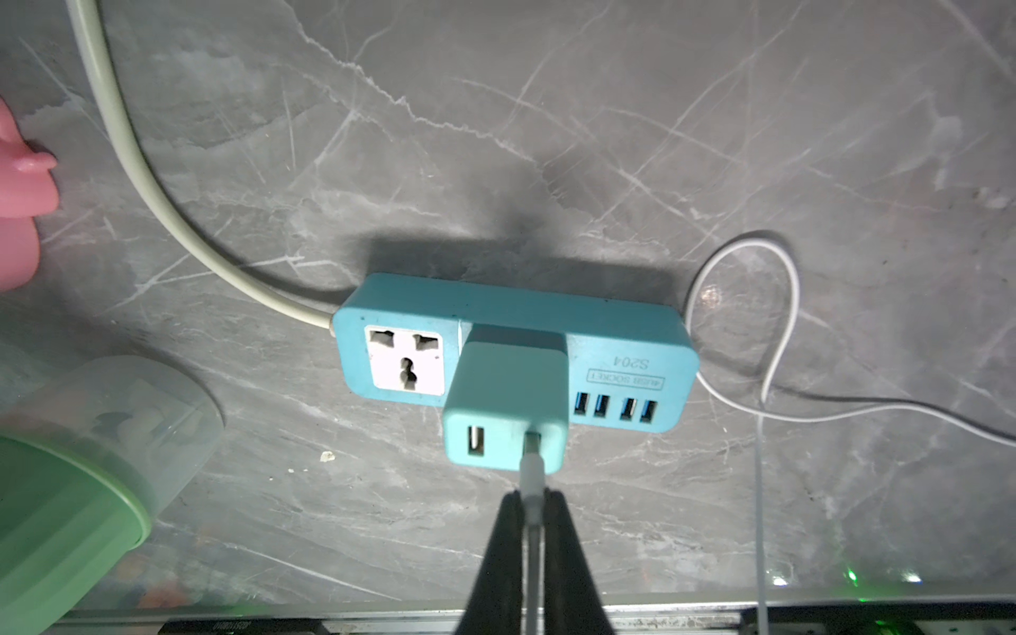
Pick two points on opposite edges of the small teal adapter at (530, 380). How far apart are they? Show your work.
Physical span ≈ 15.6 cm
Edge pixels: (341, 359), (686, 399)
Apparent span = √((686 − 341)² + (399 − 359)²) = 347 px
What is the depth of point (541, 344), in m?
0.140
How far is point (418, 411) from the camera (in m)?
0.218
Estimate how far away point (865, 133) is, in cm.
13.3
